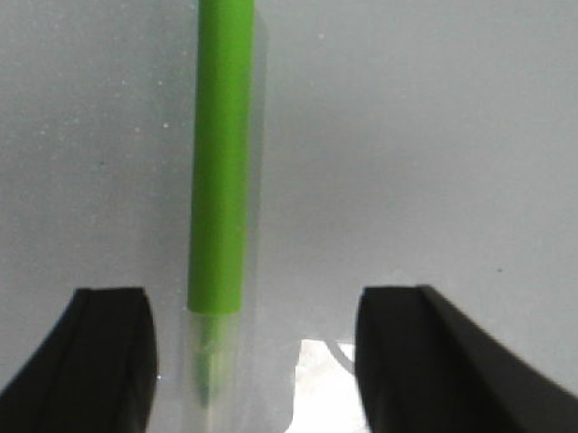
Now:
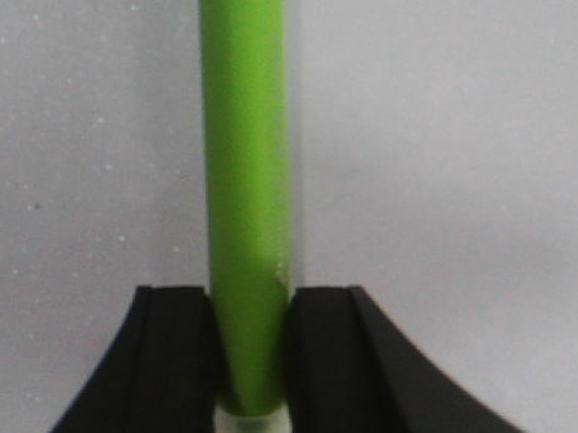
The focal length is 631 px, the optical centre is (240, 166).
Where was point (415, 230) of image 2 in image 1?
[356, 183]
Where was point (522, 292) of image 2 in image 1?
[427, 225]
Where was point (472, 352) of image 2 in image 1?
[394, 266]
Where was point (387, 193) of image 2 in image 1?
[337, 157]
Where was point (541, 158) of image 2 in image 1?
[438, 135]
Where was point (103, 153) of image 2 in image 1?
[146, 129]
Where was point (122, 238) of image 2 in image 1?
[158, 186]
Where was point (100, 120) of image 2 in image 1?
[145, 107]
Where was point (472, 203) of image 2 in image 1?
[393, 165]
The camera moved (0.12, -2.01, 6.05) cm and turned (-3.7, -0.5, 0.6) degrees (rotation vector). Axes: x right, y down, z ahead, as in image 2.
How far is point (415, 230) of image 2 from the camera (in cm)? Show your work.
Match in image 1: (356, 183)
Lens distortion: small
Corrected for the turn = (356, 183) rotated by (3.7, 0.5, -0.6) degrees = (362, 141)
Parallax in y = 141 − 230 = -89 px
Pixels from centre = 141 − 166 = -25 px
Depth = (focal length × move down − pixels from centre × move ahead) ÷ parallax = (631 × (-2.01) − (-25) × 6.05) ÷ (-89) = (-1268.31 − (-151.25)) ÷ (-89) = -1117.06 ÷ (-89) = 12.6 cm
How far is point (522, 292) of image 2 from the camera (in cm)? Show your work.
Match in image 1: (427, 225)
Lens distortion: small
Corrected for the turn = (427, 225) rotated by (3.7, 0.5, -0.6) degrees = (433, 182)
Parallax in y = 182 − 292 = -110 px
Pixels from centre = 182 − 166 = 16 px
Depth = (focal length × move down − pixels from centre × move ahead) ÷ parallax = (631 × (-2.01) − 16 × 6.05) ÷ (-110) = (-1268.31 − 96.8) ÷ (-110) = -1365.11 ÷ (-110) = 12.4 cm
